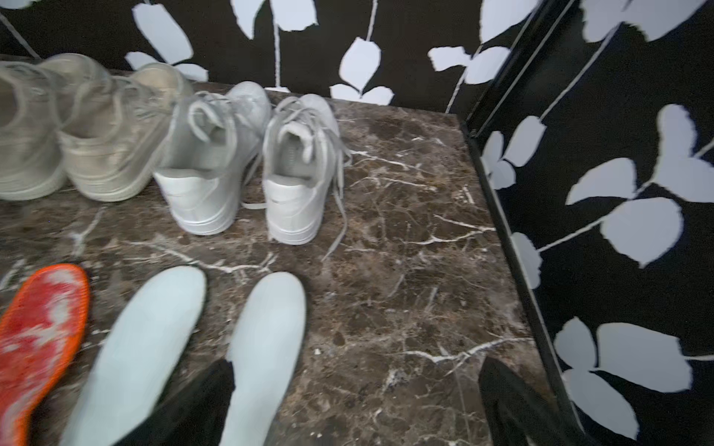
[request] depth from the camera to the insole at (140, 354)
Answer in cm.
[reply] 26.9
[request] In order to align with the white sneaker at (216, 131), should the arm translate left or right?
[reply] left
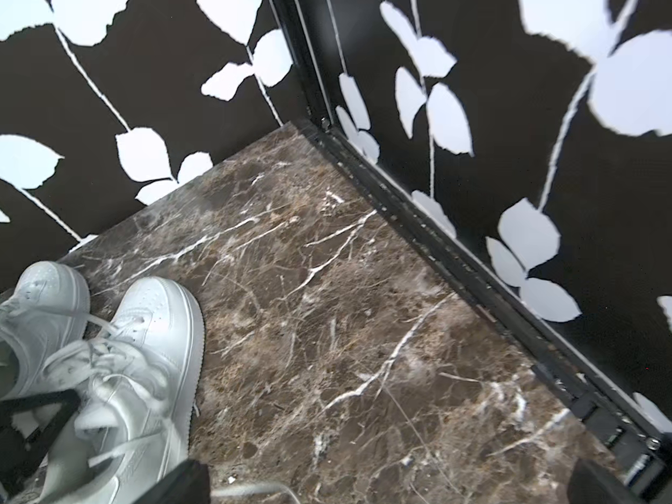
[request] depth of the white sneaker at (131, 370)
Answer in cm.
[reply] 37.1
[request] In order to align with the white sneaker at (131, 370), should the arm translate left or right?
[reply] left
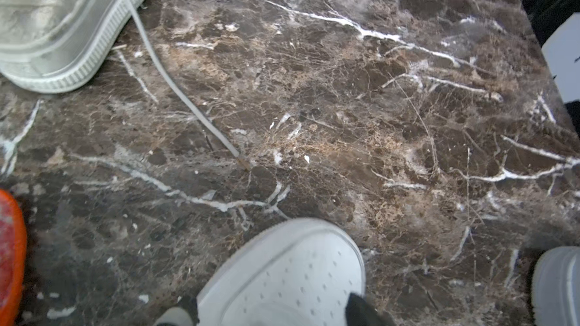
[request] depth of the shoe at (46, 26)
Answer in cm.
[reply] 17.3
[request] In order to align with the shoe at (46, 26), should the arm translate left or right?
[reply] left
